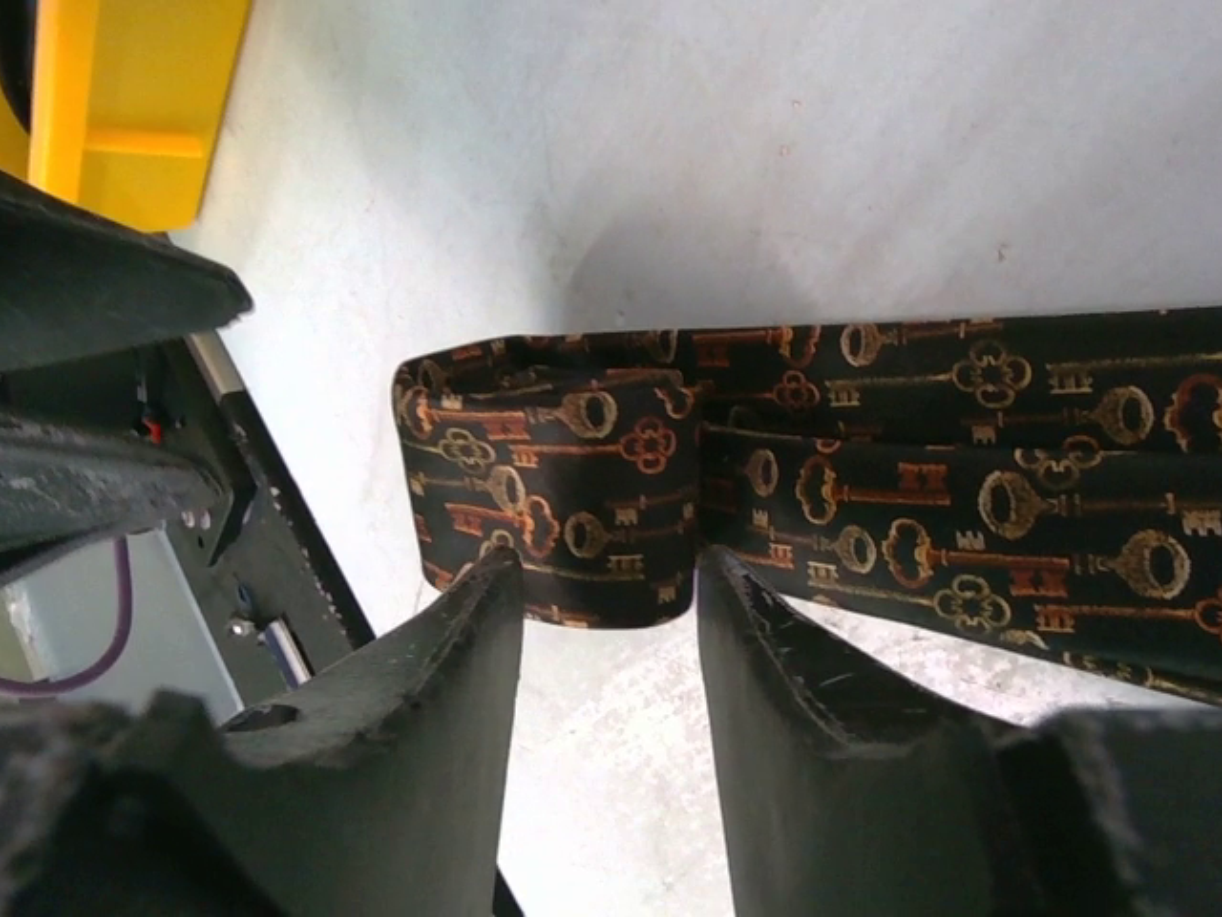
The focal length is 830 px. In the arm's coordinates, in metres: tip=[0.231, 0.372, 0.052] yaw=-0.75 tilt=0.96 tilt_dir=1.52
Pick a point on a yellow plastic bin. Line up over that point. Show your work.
Yellow plastic bin: at (134, 56)
Going straight down, the gripper lands at: (616, 555)
Gap right in the image ≈ -0.203 m
Gap up in the image ≈ 0.123 m
Image right, in the arm's axes = (cos(yaw), sin(yaw)) = (cos(-0.75), sin(-0.75)) = (0.732, -0.682)
Image up, in the arm's axes = (-sin(yaw), cos(yaw)) = (0.682, 0.732)
Move = gap right × image right + gap up × image up = -0.203 × (0.732, -0.682) + 0.123 × (0.682, 0.732) = (-0.065, 0.228) m
Target = tip + move = (0.231, 0.372) + (-0.065, 0.228) = (0.166, 0.600) m
Length of the move = √((-0.065)² + 0.228²) = 0.237 m
Lined up already (within 0.02 m)? 0.237 ≥ 0.02, so no
